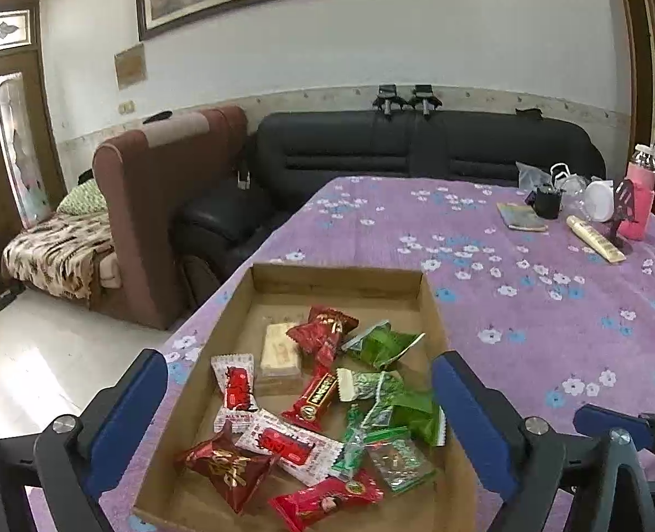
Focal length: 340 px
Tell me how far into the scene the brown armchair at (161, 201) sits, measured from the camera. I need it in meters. 1.29 m
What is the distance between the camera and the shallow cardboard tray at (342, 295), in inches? 15 in
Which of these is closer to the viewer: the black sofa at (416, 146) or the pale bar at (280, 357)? the pale bar
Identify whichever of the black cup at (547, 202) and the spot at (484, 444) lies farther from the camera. the black cup at (547, 202)
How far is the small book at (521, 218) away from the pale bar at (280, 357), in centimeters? 52 cm
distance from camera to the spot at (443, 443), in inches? 8 in
